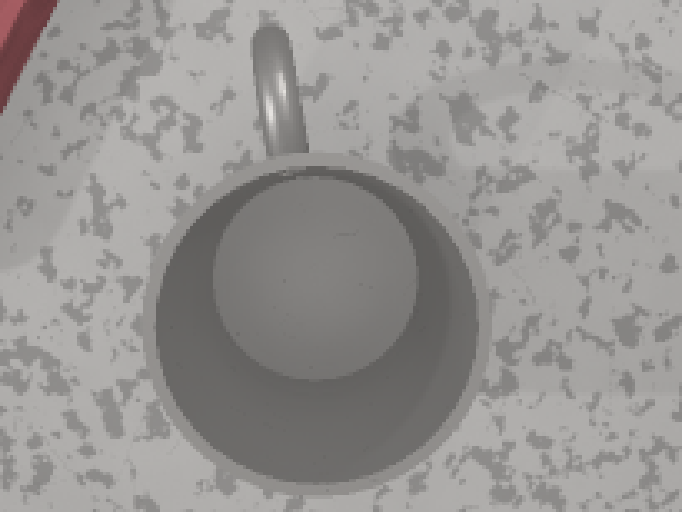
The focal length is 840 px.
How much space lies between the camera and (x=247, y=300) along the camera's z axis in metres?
0.278

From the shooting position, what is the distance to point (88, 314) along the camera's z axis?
28.0cm

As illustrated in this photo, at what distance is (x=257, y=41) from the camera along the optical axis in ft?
0.637

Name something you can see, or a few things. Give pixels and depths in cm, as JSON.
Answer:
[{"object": "mug", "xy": [314, 310], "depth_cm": 27.9}]

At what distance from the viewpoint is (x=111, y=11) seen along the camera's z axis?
10.74 inches

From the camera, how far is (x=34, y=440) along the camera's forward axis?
11.13 inches

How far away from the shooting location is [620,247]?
0.285 m

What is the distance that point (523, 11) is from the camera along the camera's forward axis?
0.911ft
